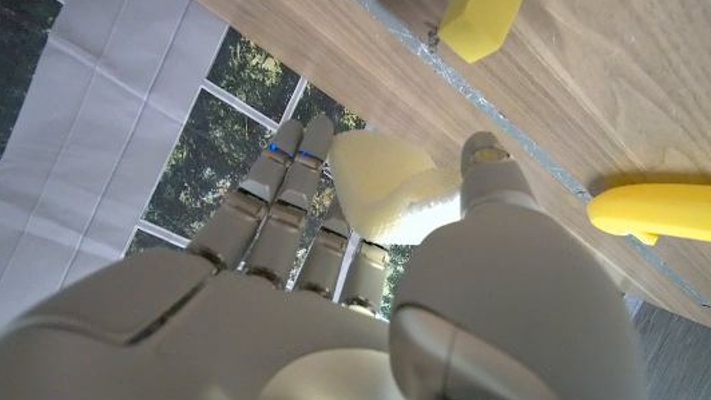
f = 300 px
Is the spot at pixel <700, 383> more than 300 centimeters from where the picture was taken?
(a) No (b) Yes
a
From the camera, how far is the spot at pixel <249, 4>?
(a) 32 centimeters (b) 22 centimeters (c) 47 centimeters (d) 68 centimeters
a
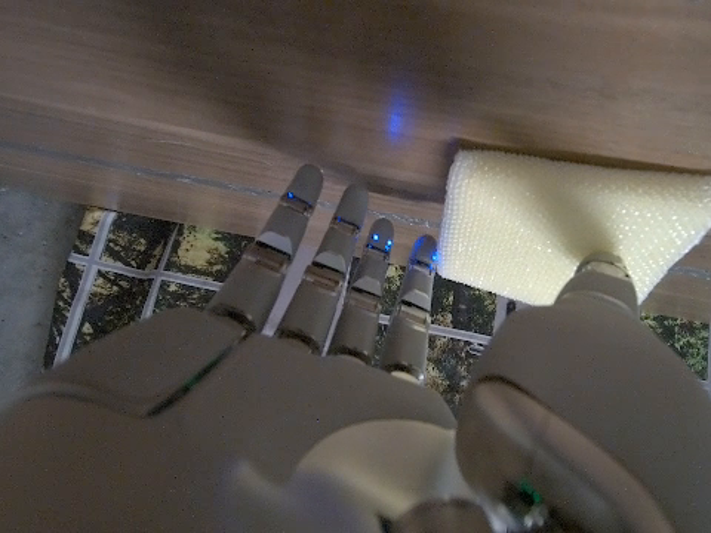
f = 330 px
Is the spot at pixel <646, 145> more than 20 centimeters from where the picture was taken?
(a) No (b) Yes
a
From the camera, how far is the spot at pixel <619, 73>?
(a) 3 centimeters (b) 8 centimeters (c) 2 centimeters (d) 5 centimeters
b
